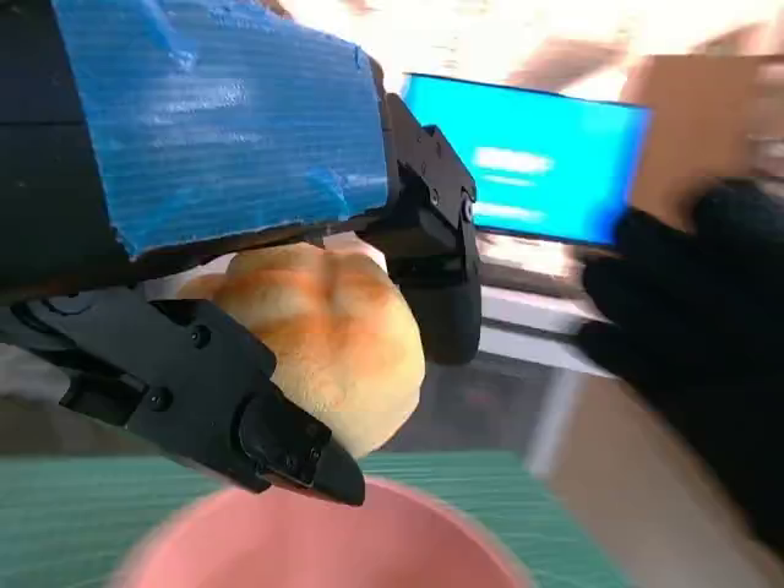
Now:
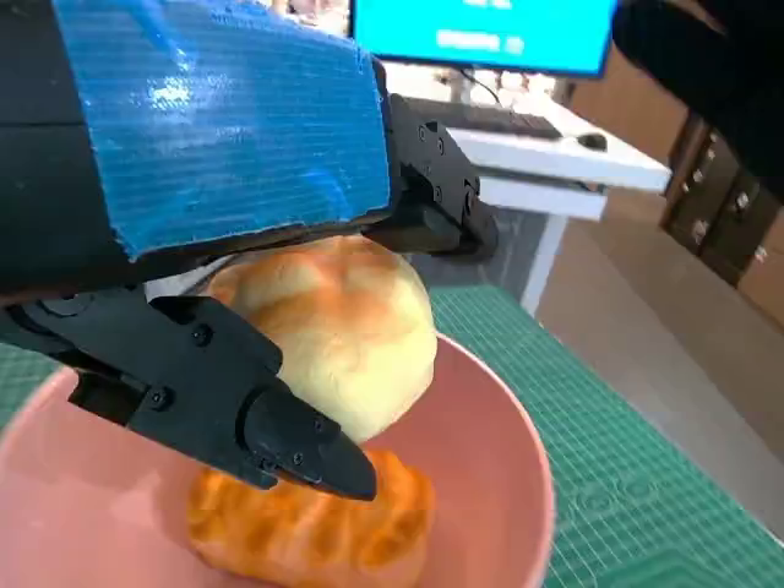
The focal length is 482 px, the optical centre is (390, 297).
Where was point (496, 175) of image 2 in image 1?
[503, 327]
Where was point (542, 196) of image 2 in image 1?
[546, 350]
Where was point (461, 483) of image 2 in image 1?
out of view
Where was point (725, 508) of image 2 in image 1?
out of view
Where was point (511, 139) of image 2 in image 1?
[518, 295]
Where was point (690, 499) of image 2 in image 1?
out of view
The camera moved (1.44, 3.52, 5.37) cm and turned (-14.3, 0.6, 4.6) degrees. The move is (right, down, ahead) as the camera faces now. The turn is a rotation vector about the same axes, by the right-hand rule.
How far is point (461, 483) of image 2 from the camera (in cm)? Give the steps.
Match in image 1: out of view, so can't triangulate
Estimated depth: about 22.2 cm
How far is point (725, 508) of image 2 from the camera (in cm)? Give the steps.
Match in image 1: out of view, so can't triangulate
Estimated depth: about 29.4 cm
